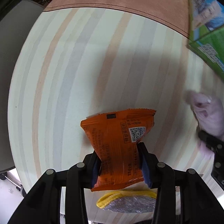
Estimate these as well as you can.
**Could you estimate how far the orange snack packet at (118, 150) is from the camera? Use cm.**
Around 8.9 cm.

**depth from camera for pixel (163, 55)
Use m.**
It's roughly 0.100 m from the lens.

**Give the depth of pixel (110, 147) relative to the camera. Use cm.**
Close to 8.9 cm.

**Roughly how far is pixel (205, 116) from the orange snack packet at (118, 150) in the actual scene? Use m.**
Close to 0.126 m.

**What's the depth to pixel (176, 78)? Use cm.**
Maybe 10.7 cm.

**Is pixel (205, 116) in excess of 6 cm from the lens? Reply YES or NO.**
YES

